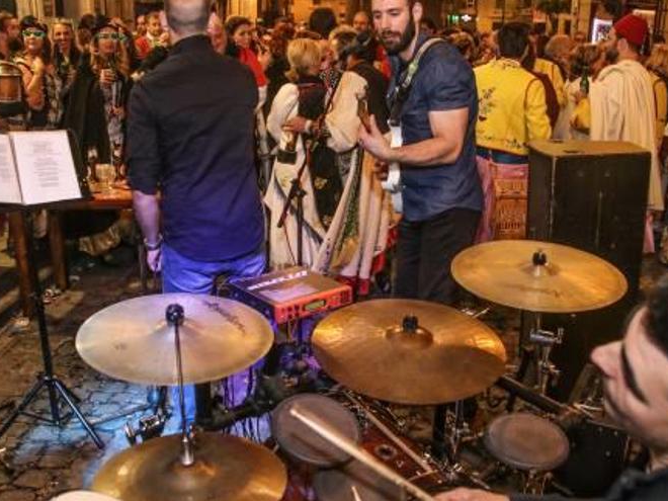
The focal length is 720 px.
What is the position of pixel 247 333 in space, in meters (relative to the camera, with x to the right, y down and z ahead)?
(-0.29, 0.28, 2.43)

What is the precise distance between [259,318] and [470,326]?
0.78m

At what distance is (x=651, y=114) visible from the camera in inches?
218

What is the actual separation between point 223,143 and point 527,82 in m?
2.68

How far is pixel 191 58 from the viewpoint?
121 inches

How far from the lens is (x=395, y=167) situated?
357cm

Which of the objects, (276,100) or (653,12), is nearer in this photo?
(276,100)

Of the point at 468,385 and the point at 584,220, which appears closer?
the point at 468,385

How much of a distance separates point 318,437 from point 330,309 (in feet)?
3.61

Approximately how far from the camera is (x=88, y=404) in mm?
4121

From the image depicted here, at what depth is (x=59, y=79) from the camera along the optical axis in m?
6.67

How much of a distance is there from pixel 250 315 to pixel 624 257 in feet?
7.77

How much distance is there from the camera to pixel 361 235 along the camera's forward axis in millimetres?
5408

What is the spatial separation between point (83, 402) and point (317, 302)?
6.06 ft

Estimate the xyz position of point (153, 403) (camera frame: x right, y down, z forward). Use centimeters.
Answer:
(-101, 86, 400)

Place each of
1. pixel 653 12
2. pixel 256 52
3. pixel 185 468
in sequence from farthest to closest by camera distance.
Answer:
pixel 653 12
pixel 256 52
pixel 185 468

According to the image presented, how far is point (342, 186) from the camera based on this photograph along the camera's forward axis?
5.35 m

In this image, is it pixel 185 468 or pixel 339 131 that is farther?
pixel 339 131

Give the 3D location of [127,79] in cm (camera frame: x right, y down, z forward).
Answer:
(-186, -154, 642)

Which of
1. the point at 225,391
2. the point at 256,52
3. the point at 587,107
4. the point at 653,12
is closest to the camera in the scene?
the point at 225,391

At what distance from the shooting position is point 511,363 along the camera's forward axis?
4554 millimetres

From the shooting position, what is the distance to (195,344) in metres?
2.33

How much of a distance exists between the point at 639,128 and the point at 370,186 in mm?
2089
